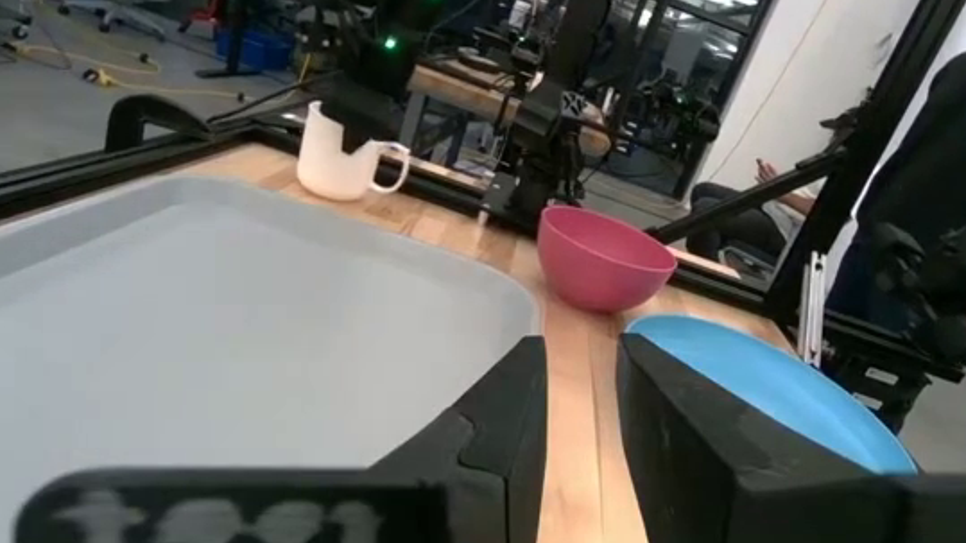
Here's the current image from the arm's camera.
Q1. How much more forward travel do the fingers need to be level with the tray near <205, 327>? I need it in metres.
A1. about 0.264 metres

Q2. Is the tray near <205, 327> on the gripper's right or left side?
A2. left

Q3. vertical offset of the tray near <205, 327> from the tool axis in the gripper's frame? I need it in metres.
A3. 0.126 metres down

